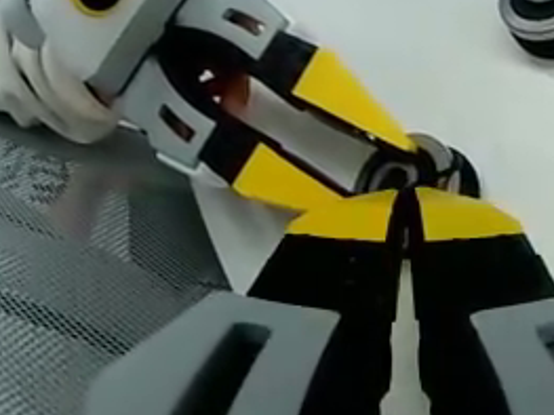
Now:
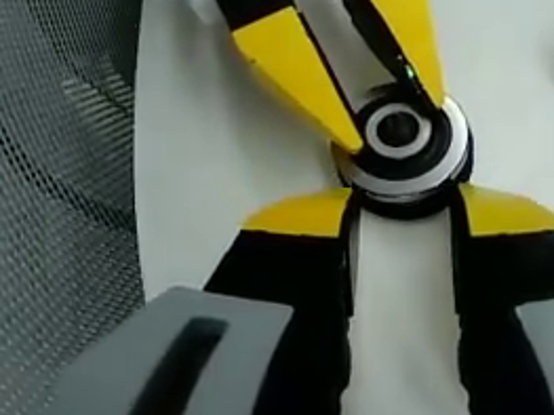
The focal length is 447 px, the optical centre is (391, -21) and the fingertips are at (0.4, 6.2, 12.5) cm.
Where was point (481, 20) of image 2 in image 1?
[430, 49]
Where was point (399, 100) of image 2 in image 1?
[385, 160]
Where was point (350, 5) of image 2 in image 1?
[311, 112]
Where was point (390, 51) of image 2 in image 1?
[351, 130]
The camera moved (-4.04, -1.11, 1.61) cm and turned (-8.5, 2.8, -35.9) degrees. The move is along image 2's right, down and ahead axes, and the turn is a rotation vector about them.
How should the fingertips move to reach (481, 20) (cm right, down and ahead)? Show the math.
Match in image 1: (430, 49)
Lens distortion: small
Corrected for the turn = (430, 49) rotated by (8.5, -2.8, 35.9) degrees = (381, -11)
Parallax in x = 381 - 481 = -100 px
Pixels from centre = 381 - 391 = -10 px
Depth = (focal length * move right - pixels from centre * move ahead) / parallax = (447 * (-4.04) - (-10) * 1.61) / (-100) = (-1805.88 - (-16.1)) / (-100) = -1789.78 / (-100) = 17.9 cm
Right of the camera = (x - centre x) * depth / focal length = (481 - 391) * 17.9 / 447 = 3.6 cm
Down from the camera = (y - centre y) * depth / focal length = (20 - (-21)) * 17.9 / 447 = 1.6 cm
From the fingertips = (right, down, depth) - fingertips = (3.6, 1.6, 17.9) - (0.4, 6.2, 12.5) = (3.2, -4.6, 5.4) cm
Would the fingertips close on that exact spot? no
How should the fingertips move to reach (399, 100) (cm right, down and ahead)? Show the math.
Match in image 1: (385, 160)
Lens distortion: small
Corrected for the turn = (385, 160) rotated by (8.5, -2.8, 35.9) degrees = (284, 49)
Parallax in x = 284 - 399 = -115 px
Pixels from centre = 284 - 391 = -107 px
Depth = (focal length * move right - pixels from centre * move ahead) / parallax = (447 * (-4.04) - (-107) * 1.61) / (-115) = (-1805.88 - (-172.27)) / (-115) = -1633.61 / (-115) = 14.2 cm
Right of the camera = (x - centre x) * depth / focal length = (399 - 391) * 14.2 / 447 = 0.3 cm
Down from the camera = (y - centre y) * depth / focal length = (100 - (-21)) * 14.2 / 447 = 3.8 cm
From the fingertips = (right, down, depth) - fingertips = (0.3, 3.8, 14.2) - (0.4, 6.2, 12.5) = (-0.1, -2.4, 1.7) cm
Would the fingertips close on that exact spot? no
